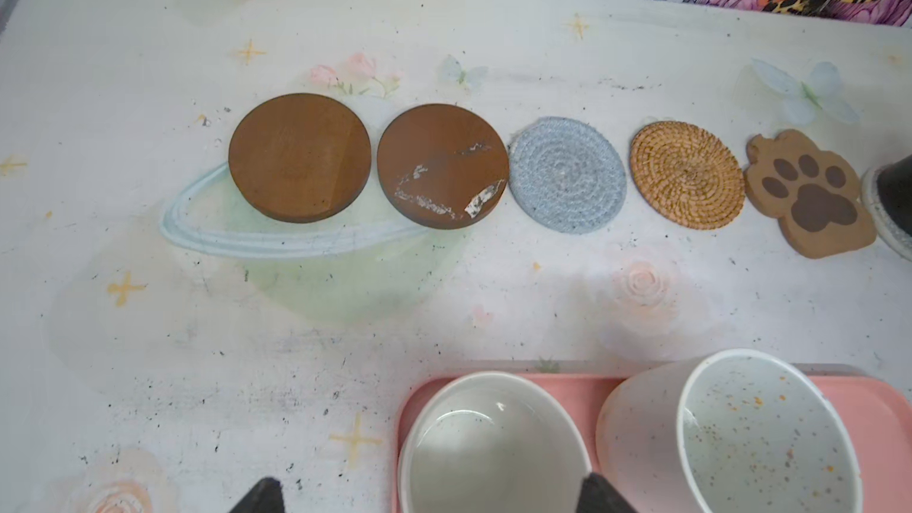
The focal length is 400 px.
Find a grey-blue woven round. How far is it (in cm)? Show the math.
Pixel: (565, 175)
Edges: (510, 175), (626, 175)
Span in the image = 626 − 510 = 116 px
True span ≈ 10.4 cm
Distance = focal length × true span ÷ span in the image = 400 × 10.4 ÷ 116 = 35.9 cm
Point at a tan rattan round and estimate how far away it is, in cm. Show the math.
Pixel: (686, 175)
Edges: (641, 129), (733, 220)
Span in the image = √((733 − 641)² + (220 − 129)²) = 129 px
True span ≈ 10.9 cm
Distance = focal length × true span ÷ span in the image = 400 × 10.9 ÷ 129 = 33.8 cm
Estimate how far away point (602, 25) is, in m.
0.42
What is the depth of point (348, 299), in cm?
28.9
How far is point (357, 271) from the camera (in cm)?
29.7
